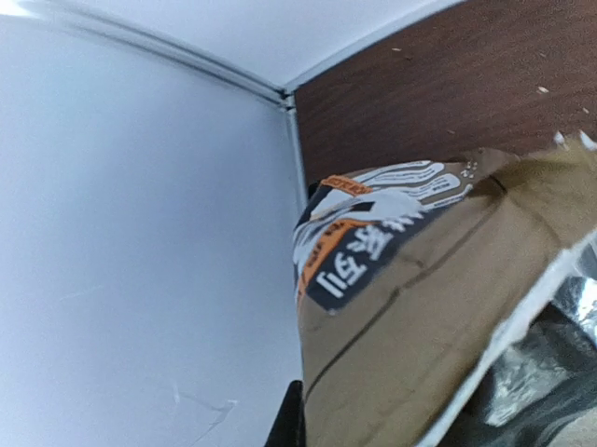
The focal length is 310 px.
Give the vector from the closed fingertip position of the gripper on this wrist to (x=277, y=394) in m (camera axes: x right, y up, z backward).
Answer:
(-0.044, -0.187, -0.331)

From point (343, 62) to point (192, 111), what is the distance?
248 millimetres

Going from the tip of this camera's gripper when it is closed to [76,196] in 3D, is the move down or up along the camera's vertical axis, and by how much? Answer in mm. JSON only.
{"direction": "up", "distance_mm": 93}

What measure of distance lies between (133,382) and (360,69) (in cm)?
51.5

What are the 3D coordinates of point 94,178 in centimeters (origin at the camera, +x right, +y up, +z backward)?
(-23.9, 6.2, -29.7)

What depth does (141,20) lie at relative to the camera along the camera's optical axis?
13.29 inches

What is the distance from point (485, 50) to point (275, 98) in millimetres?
378

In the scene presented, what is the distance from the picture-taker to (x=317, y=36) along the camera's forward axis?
43.2 cm

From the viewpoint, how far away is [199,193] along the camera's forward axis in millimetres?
407

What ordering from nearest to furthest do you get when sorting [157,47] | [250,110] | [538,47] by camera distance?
1. [538,47]
2. [157,47]
3. [250,110]

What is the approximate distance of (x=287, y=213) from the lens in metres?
0.526

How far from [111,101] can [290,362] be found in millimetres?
450

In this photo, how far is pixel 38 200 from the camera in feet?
0.794

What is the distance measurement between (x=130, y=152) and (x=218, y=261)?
18.4cm

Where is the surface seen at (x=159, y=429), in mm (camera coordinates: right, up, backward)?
(-168, -226, -286)

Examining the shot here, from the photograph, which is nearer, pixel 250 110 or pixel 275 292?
pixel 275 292

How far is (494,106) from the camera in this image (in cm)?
30.3

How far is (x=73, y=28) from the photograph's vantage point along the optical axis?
11.05 inches

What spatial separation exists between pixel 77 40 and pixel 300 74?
37.3 centimetres

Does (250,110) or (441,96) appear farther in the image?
(250,110)

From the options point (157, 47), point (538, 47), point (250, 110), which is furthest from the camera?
point (250, 110)

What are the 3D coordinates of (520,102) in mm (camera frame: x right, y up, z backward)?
(246, 149, -282)

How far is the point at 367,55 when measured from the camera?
424 millimetres

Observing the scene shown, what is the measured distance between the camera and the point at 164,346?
32.2 centimetres

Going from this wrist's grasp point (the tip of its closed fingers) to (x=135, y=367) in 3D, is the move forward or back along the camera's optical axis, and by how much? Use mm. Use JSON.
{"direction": "forward", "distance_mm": 196}

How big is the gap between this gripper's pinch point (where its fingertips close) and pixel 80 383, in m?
0.289

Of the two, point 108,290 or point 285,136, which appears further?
point 285,136
